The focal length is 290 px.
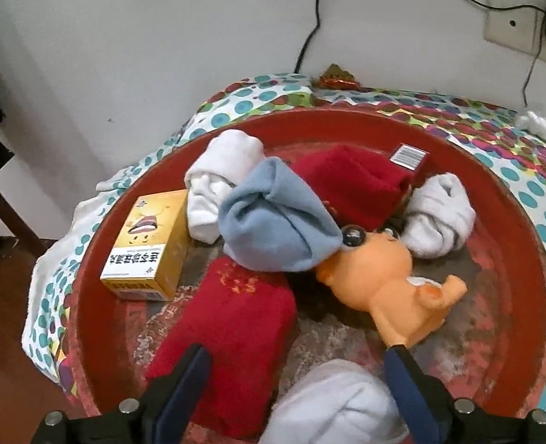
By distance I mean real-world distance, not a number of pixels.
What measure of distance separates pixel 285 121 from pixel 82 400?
0.281m

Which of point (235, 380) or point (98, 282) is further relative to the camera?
point (98, 282)

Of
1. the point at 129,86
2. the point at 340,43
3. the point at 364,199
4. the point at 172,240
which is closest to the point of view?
the point at 364,199

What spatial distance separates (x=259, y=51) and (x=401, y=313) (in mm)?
441

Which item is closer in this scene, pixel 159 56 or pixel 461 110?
pixel 461 110

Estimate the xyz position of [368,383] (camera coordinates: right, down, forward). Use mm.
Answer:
(34, 58, 87)

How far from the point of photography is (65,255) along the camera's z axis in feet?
1.518

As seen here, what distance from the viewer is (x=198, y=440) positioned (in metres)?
0.116

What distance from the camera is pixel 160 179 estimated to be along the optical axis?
25.0cm

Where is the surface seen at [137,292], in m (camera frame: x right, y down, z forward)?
(-0.094, 0.045, 0.179)

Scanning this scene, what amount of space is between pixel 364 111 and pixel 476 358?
23.0 cm

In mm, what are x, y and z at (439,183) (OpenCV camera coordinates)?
(115, -31, 176)

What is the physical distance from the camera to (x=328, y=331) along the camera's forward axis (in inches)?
5.97

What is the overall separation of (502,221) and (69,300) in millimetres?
512

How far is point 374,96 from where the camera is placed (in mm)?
366

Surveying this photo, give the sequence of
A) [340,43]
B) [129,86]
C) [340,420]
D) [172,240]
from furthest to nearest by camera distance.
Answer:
[129,86] → [340,43] → [172,240] → [340,420]

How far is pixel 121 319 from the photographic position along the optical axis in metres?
0.179

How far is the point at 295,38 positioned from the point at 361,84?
4.95 inches

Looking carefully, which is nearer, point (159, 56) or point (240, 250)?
point (240, 250)

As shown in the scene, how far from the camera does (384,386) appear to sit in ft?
0.293

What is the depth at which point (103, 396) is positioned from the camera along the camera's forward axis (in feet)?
0.374

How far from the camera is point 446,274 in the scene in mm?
161

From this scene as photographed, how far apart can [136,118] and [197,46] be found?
22.9cm
